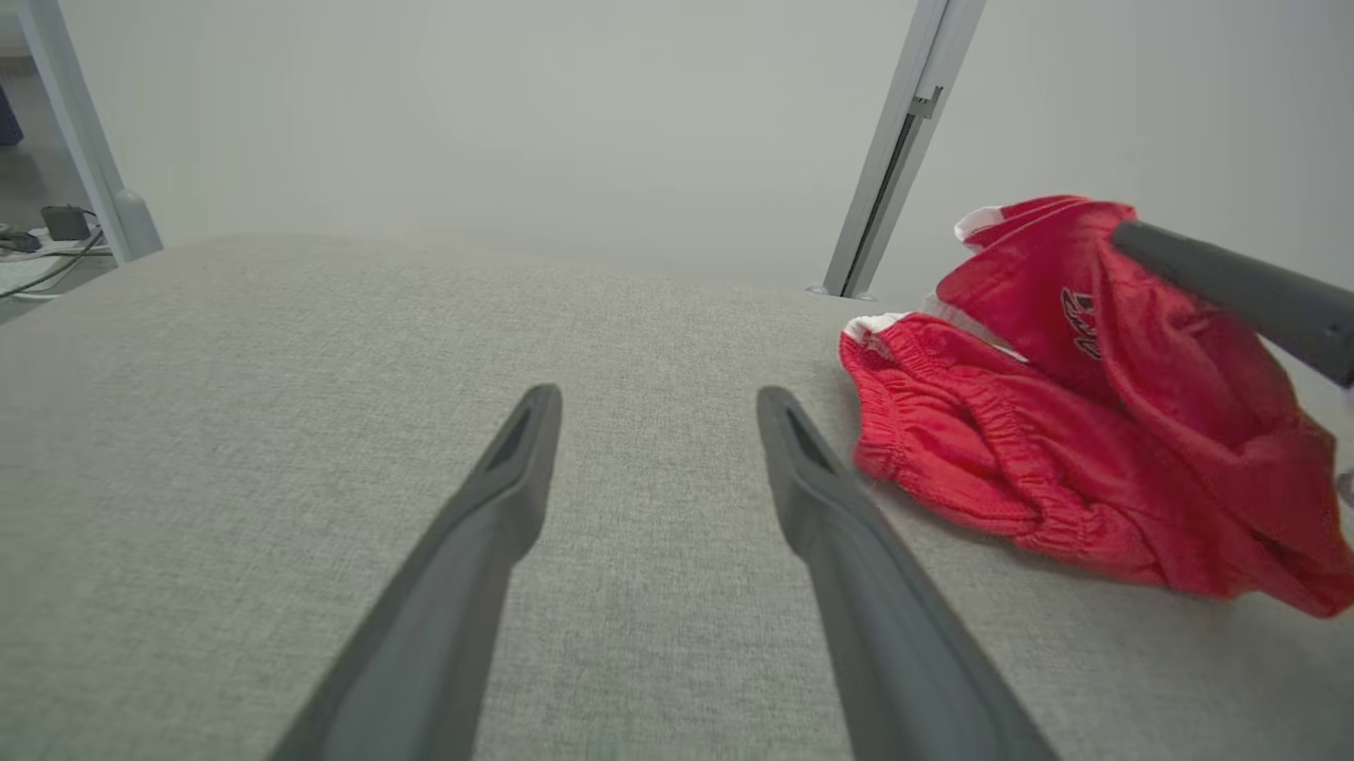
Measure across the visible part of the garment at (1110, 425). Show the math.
Real span ≈ 12.8 cm
Opposite edges: (1066, 562), (1174, 235)
Apparent span = √((1174 - 1066)² + (562 - 235)²) = 344 px
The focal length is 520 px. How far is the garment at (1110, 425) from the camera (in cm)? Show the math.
Distance = focal length × real span / apparent span = 520 × 12.8 / 344 = 19.3 cm
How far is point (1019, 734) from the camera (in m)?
0.049
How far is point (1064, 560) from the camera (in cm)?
20.2
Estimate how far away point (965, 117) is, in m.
0.591
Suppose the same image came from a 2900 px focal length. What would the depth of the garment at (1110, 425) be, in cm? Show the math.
Distance = focal length × real span / apparent span = 2900 × 12.8 / 344 = 107.9 cm
